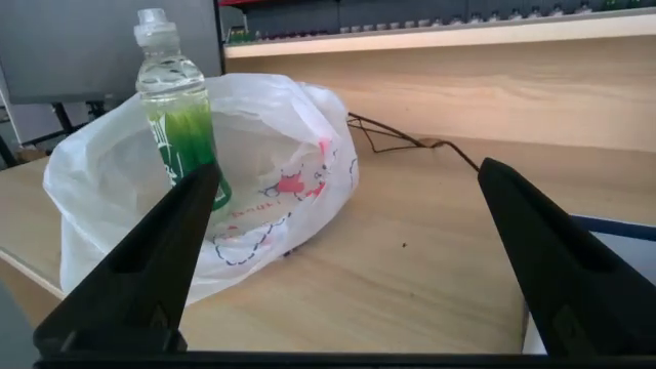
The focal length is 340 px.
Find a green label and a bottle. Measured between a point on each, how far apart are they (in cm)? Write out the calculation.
Green label: at (182, 132), depth ≈ 37.6 cm
Bottle: at (171, 90), depth ≈ 35.5 cm
Gap in the image plane ≈ 4.1 cm
Depth gap = 37.6 − 35.5 = 2.1 cm
Straight-line distance = √(gap in the image plane² + depth gap²) = √(4.1² + 2.1²) = 4.6 cm
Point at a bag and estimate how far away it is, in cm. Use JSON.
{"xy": [285, 150], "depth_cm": 51.3}
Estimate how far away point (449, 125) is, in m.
0.60
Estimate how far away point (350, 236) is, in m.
0.37
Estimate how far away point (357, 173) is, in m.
0.40
